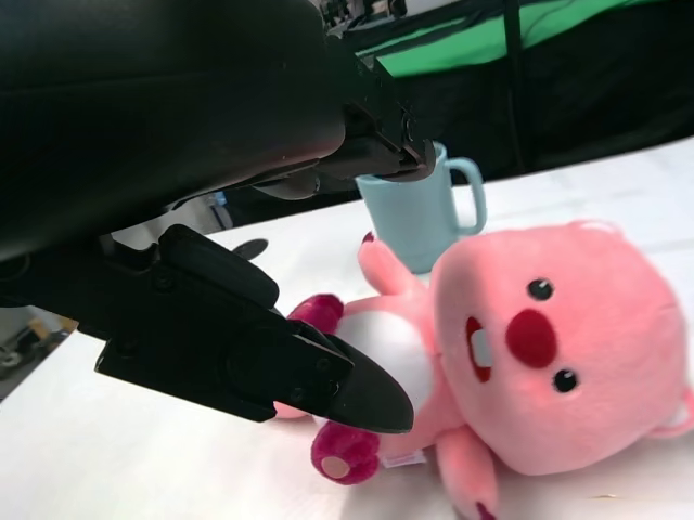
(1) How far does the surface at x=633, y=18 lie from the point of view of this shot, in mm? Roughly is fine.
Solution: 635
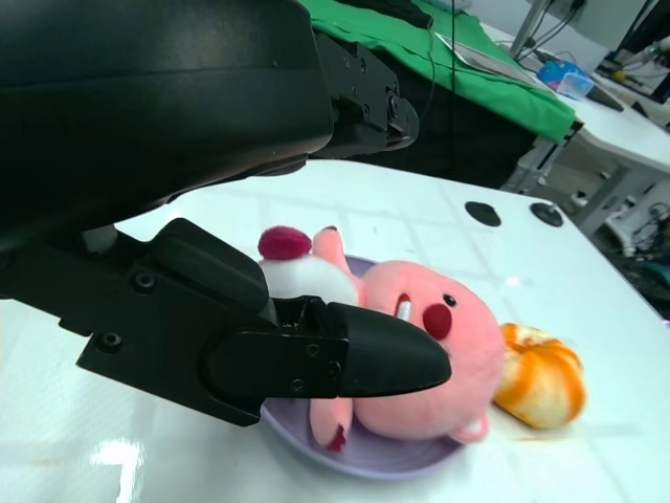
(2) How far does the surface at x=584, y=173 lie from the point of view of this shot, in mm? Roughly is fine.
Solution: 2801
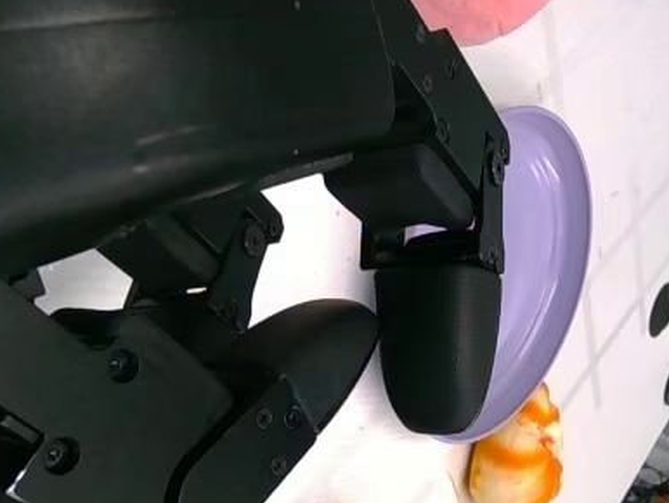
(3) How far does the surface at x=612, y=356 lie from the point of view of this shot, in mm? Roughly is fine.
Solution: 611
